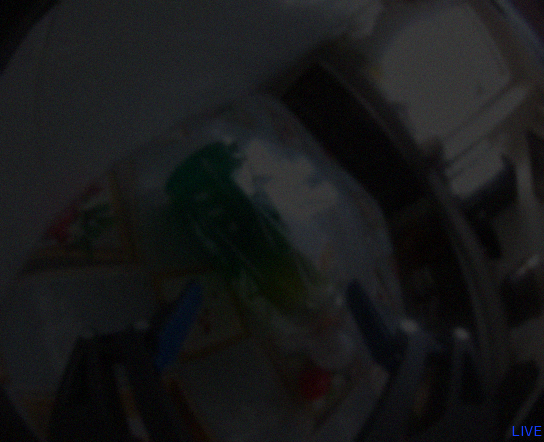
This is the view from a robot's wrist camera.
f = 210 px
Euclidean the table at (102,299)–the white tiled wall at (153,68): 7 inches
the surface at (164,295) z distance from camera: 5 inches
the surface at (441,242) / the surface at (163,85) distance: 58 inches
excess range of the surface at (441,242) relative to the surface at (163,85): 34 inches
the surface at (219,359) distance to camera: 5 inches
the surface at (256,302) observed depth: 6 inches
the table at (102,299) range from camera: 4 inches
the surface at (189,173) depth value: 5 inches
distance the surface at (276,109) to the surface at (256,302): 20 inches
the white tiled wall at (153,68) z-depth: 4 inches
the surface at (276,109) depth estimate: 19 inches
